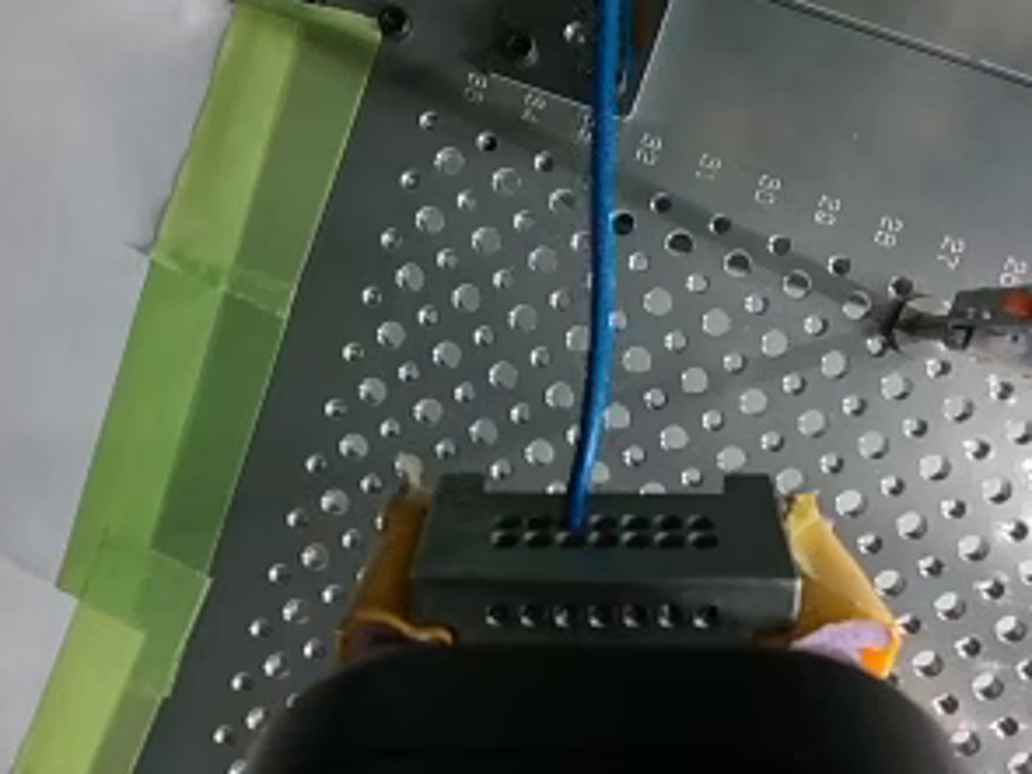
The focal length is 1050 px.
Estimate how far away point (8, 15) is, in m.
0.357
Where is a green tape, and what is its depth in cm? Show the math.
Pixel: (299, 50)
Edges: (120, 372), (257, 414)
Apparent size = sqrt((257 - 120)^2 + (414 - 372)^2) = 143 px
Physical size: about 4.9 cm
Distance = focal length * physical size / apparent size = 1050 * 4.9 / 143 = 36.0 cm
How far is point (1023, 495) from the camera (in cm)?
33.4
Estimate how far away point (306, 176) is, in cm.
34.8
